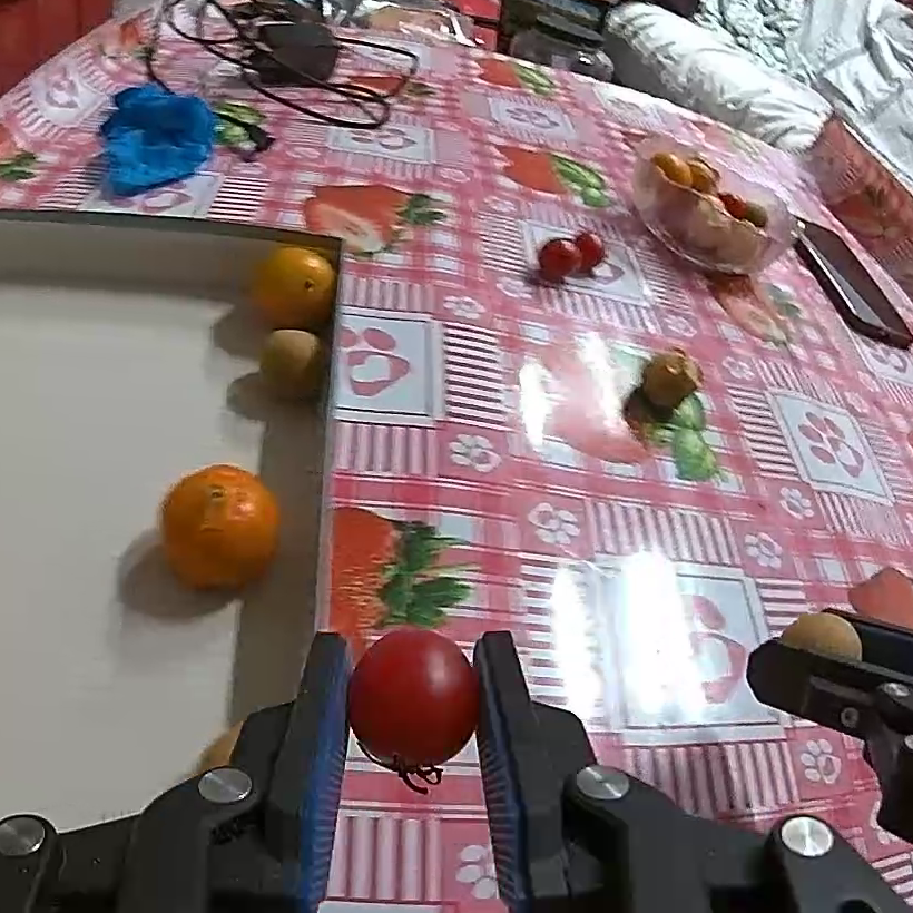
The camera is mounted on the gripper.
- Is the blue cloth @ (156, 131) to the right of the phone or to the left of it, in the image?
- Left
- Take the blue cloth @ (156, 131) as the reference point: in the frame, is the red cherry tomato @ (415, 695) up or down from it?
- Down
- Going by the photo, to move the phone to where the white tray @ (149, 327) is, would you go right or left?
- Left
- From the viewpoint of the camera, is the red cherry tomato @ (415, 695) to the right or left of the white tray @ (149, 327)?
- Right
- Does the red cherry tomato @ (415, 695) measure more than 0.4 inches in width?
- Yes
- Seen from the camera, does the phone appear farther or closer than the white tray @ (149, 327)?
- Farther
